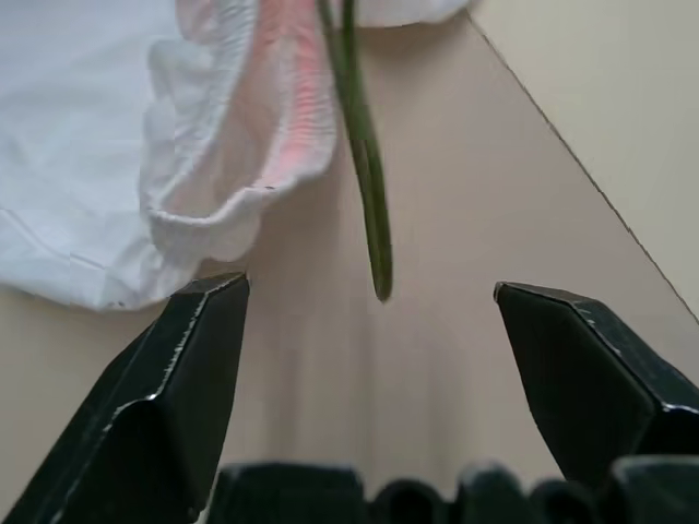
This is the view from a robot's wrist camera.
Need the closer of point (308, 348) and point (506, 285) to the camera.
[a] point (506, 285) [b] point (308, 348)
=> [a]
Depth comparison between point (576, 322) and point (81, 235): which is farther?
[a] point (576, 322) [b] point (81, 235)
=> [b]
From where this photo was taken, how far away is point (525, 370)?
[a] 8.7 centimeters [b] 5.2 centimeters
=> [a]
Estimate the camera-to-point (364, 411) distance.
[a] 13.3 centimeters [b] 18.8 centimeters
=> [b]
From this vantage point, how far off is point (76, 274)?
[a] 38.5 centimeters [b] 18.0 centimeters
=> [b]
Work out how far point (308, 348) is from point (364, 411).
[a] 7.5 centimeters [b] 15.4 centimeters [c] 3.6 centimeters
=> [c]
